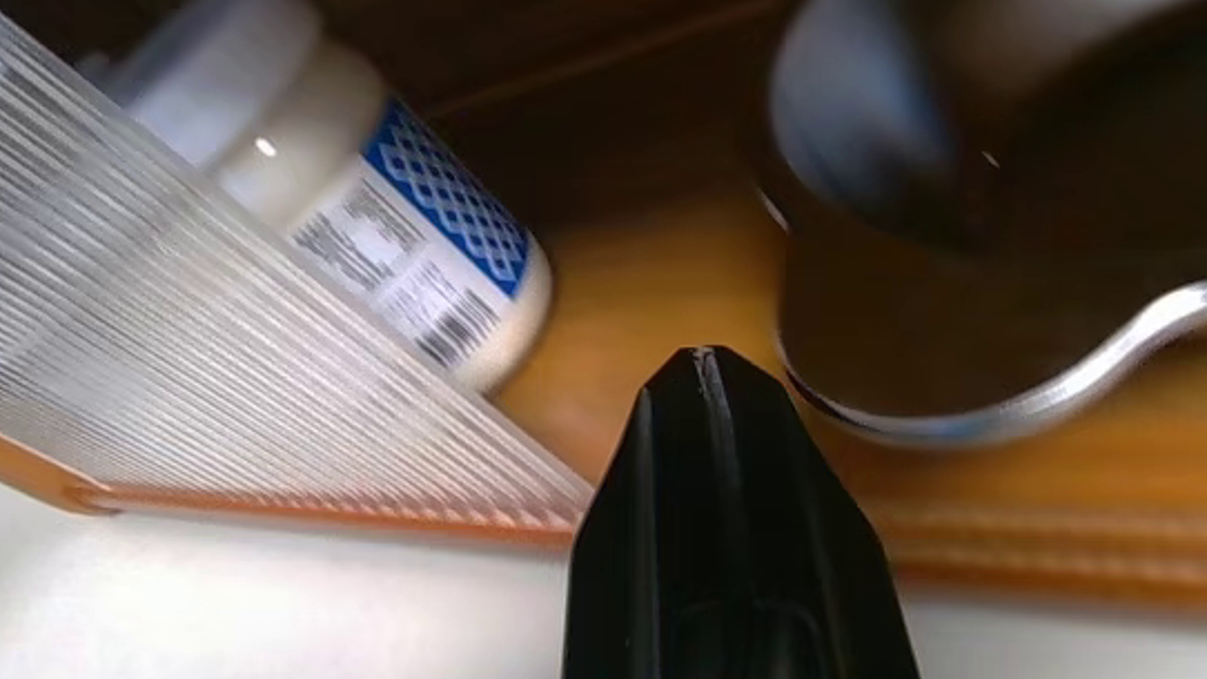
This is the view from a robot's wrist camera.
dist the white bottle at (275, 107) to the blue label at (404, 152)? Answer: About 2.9 centimetres, straight-line.
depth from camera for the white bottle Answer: I'd estimate 16.3 centimetres.
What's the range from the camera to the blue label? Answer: Roughly 18.5 centimetres.
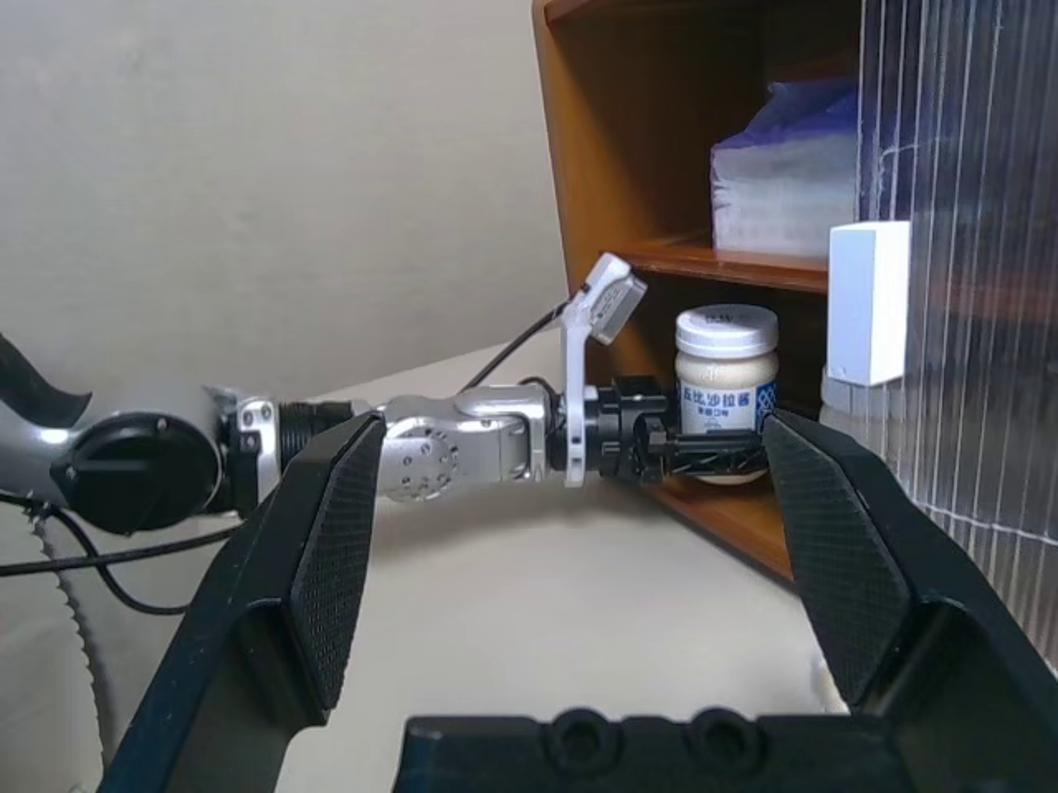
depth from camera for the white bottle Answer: I'd estimate 34.7 centimetres.
